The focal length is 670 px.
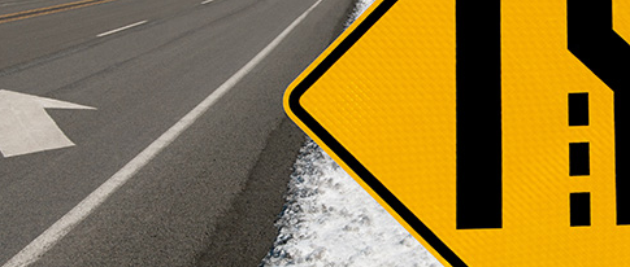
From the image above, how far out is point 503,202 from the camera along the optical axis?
1.60 metres

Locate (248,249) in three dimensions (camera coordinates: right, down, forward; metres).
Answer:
(-0.34, 0.59, 3.43)

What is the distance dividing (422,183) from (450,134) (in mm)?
139

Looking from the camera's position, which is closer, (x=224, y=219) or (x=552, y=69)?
(x=552, y=69)

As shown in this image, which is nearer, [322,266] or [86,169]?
[322,266]

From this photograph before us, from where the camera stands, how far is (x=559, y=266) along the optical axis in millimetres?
1590

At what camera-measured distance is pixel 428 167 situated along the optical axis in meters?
1.63

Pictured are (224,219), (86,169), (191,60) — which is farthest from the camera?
(191,60)

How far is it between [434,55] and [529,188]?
0.38 meters

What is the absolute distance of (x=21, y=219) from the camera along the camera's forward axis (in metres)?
3.82

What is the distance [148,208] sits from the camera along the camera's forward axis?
3.97m

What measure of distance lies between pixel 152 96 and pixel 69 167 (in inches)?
81.5

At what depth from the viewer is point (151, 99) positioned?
6.55m

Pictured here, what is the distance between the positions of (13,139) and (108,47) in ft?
14.2

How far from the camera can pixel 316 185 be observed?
14.1 ft

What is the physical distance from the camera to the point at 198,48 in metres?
9.34

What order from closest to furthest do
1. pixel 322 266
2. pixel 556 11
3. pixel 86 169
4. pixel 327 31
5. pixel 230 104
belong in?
pixel 556 11 → pixel 322 266 → pixel 86 169 → pixel 230 104 → pixel 327 31

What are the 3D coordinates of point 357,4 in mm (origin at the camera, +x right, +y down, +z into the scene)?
(848, -2571, 13178)

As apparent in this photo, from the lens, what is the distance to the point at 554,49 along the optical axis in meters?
1.55

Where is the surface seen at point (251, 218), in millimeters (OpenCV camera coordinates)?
(-364, 483, 3821)

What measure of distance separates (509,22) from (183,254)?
231 centimetres

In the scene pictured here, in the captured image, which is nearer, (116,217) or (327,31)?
(116,217)

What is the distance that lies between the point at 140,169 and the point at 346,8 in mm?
9064
